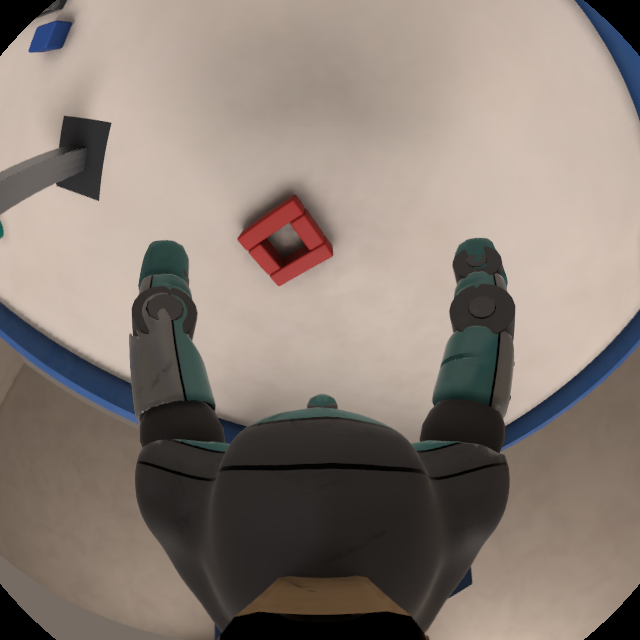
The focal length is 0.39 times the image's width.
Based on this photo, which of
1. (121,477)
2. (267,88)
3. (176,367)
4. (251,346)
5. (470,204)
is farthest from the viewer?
(121,477)

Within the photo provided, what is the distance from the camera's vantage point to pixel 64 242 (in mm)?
192

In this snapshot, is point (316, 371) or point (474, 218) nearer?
point (474, 218)

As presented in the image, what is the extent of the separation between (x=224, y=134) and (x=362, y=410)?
0.445m

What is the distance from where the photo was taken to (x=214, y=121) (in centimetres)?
14.1

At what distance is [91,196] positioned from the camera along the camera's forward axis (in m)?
0.163

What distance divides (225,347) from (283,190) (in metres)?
0.215

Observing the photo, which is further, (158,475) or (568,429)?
(568,429)

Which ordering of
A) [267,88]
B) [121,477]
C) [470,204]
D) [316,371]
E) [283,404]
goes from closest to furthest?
[267,88], [470,204], [316,371], [283,404], [121,477]

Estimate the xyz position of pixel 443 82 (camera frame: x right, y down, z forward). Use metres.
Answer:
(0.096, -0.185, 0.114)

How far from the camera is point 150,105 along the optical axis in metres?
0.119

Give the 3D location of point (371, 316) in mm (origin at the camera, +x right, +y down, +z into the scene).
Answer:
(58, -4, 278)

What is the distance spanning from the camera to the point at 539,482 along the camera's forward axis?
4.295ft

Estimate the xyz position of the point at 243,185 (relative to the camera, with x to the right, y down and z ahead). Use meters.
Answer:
(-0.064, -0.112, 0.181)

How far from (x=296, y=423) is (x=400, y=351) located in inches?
12.13

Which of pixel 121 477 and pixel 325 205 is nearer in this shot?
pixel 325 205

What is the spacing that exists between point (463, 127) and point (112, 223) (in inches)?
13.74

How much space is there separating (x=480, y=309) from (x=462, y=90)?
0.197 metres

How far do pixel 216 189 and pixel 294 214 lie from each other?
2.96 inches

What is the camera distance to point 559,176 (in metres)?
0.144

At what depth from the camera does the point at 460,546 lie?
0.032m

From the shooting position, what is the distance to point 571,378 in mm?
423

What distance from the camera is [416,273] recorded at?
0.782 feet
